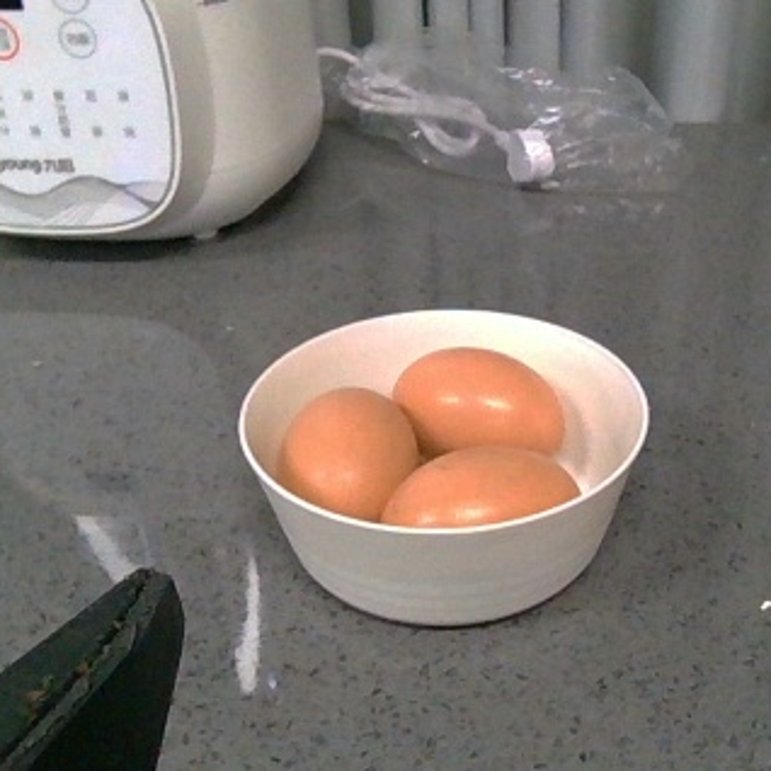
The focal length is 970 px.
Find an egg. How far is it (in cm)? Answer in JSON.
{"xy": [483, 483], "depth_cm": 25.2}
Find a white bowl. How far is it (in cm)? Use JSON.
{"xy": [478, 573], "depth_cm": 24.2}
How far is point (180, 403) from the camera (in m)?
0.367
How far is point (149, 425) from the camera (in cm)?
35.5
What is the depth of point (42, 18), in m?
0.406
